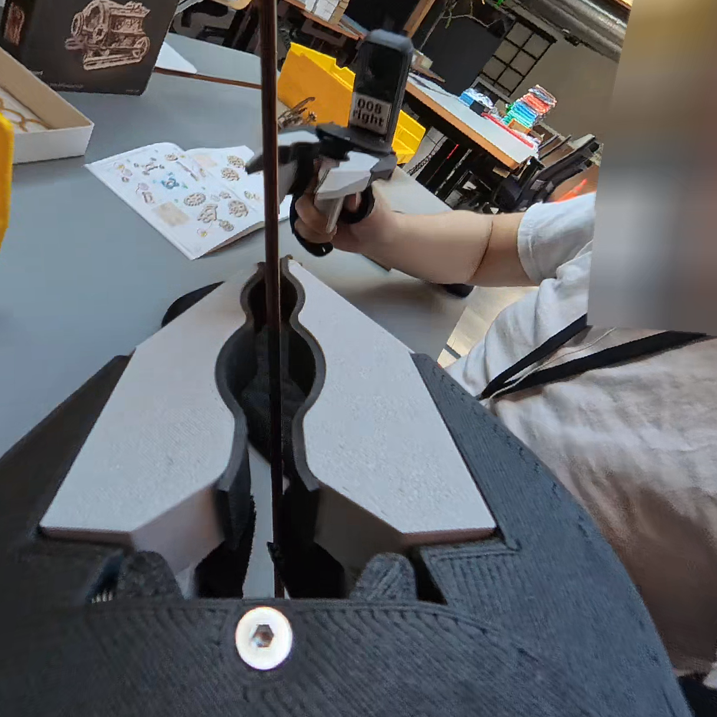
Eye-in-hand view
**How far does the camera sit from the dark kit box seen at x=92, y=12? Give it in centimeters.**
40.5 centimeters

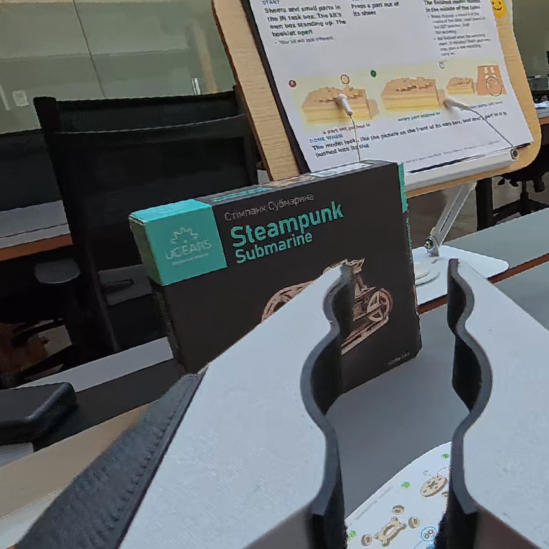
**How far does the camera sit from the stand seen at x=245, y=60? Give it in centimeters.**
49.0 centimeters

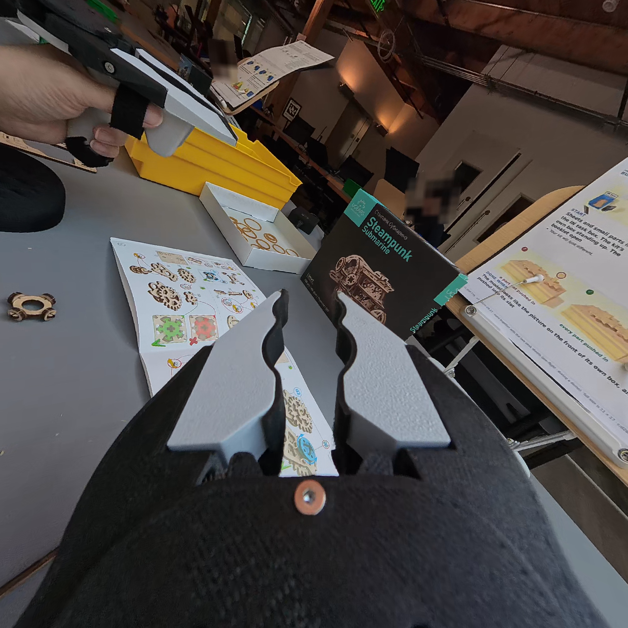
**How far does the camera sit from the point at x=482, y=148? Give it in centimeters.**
412.3 centimeters

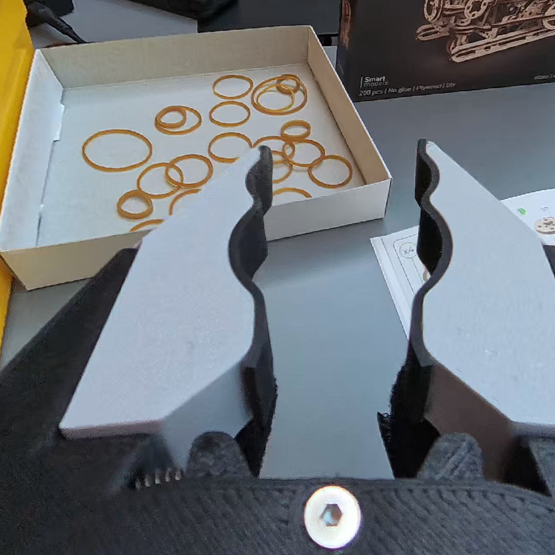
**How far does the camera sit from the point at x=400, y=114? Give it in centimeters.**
31.6 centimeters

